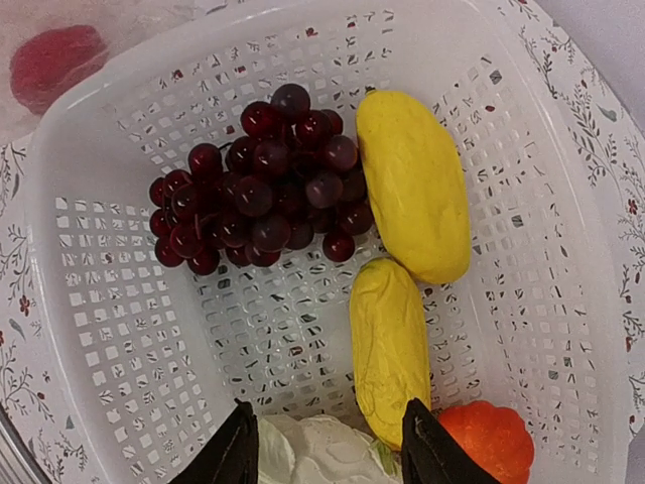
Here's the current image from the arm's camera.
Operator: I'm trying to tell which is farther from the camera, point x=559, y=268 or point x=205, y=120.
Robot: point x=205, y=120
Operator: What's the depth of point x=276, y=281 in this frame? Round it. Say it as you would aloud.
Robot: twenty-three centimetres
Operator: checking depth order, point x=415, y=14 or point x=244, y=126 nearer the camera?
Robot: point x=415, y=14
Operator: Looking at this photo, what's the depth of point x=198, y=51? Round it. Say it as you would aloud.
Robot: fourteen centimetres
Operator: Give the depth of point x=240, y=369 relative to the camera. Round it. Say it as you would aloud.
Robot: twenty-two centimetres
